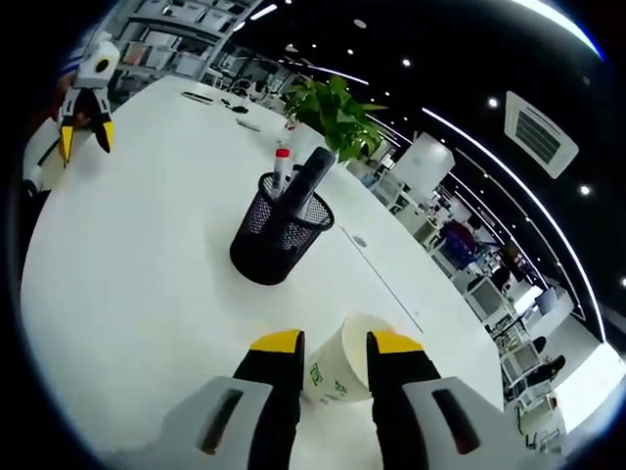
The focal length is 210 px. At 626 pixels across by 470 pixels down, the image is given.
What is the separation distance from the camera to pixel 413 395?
0.163 feet

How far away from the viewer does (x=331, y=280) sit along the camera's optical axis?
0.313m

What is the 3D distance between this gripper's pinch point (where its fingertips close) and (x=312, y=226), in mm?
94

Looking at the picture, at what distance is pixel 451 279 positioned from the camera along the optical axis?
224.8 centimetres

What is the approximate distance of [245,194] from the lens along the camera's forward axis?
33.9 cm

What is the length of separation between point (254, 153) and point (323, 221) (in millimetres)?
403

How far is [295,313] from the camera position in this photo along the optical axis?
0.737 ft

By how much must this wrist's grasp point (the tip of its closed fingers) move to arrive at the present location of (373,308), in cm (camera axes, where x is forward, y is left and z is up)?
(19.5, -6.0, -5.9)

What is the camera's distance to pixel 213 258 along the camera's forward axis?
205 mm

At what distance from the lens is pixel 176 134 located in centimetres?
32.2

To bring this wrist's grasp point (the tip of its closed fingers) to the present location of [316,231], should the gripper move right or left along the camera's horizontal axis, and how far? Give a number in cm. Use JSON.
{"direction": "left", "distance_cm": 2.4}

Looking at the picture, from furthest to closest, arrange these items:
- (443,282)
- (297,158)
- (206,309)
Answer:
(443,282) > (297,158) > (206,309)

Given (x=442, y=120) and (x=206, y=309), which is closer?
(x=206, y=309)

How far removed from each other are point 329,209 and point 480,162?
5.307 m

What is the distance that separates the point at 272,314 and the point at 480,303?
261.0 centimetres

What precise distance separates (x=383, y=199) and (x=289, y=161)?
3.107 metres

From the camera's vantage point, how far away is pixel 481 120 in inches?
91.06

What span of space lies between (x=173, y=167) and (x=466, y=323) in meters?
0.924

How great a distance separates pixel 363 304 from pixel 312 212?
6.62 inches

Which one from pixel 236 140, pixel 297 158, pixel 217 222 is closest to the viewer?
pixel 217 222

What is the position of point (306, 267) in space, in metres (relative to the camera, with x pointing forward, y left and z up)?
(0.300, 0.034, -0.041)

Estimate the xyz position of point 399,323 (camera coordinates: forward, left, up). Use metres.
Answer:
(0.338, -0.125, -0.152)

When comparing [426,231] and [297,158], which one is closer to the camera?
[297,158]

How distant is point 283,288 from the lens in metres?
0.241

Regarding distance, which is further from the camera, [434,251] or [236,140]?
[434,251]

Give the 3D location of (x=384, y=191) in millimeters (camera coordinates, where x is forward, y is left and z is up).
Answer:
(3171, -875, 769)

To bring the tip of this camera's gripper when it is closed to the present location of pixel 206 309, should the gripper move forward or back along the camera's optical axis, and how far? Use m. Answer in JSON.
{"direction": "forward", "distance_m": 0.030}
